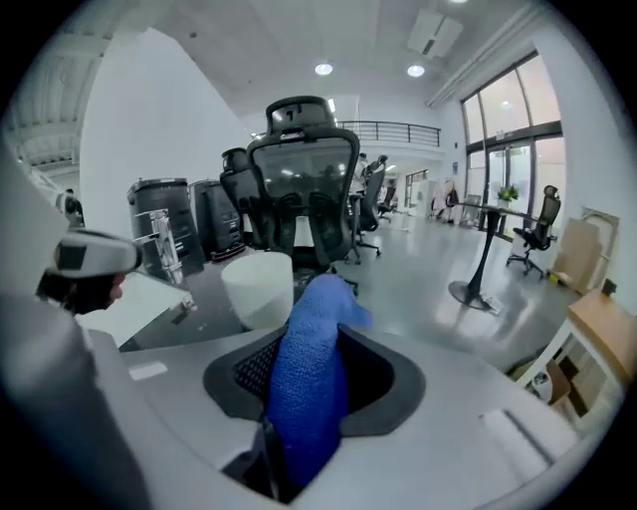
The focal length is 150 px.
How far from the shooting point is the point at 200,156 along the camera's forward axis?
5.573ft

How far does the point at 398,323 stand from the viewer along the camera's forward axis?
32.92 inches

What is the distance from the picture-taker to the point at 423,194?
422.1cm

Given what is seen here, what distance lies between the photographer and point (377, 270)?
1477 mm

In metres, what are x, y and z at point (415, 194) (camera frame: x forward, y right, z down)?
(4.526, 3.418, -2.012)

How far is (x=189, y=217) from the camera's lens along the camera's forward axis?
1186 millimetres

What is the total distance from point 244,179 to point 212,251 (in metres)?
1.219

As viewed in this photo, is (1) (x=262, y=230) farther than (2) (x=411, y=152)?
No

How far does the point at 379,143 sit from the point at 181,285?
583.2 cm

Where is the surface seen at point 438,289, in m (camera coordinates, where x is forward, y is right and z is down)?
(1.088, 1.055, 0.323)

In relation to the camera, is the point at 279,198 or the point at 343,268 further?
the point at 343,268

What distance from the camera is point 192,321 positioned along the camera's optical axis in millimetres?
173

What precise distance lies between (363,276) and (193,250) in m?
1.704

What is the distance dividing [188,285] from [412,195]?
608.7 cm

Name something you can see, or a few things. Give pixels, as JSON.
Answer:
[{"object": "blue cloth", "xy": [310, 374]}]

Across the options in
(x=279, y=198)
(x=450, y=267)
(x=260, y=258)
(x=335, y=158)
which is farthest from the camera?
(x=450, y=267)

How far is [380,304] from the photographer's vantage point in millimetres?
1015

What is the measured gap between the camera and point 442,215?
374.8cm
